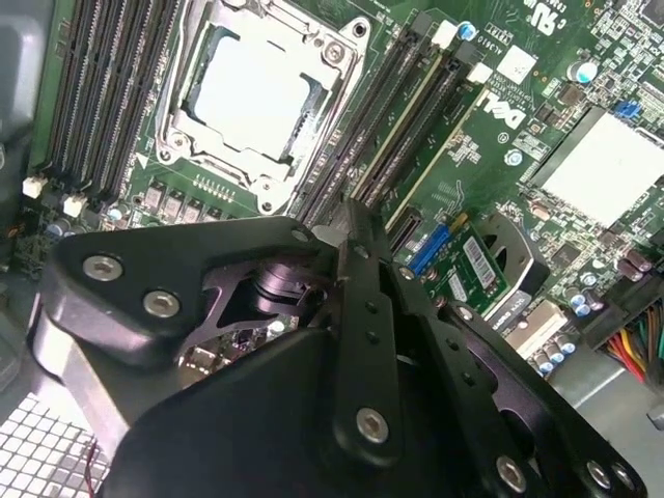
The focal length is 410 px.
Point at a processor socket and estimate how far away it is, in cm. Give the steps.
Position in the image: (261, 77)
Endpoints: (167, 72), (334, 122)
Apparent size = sqrt((334 - 167)**2 + (122 - 72)**2) = 174 px
True size ~ 7.8 cm
Depth = focal length * true size / apparent size = 410 * 7.8 / 174 = 18.4 cm
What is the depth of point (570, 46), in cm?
17.3
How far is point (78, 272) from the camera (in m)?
0.070
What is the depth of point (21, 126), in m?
0.197
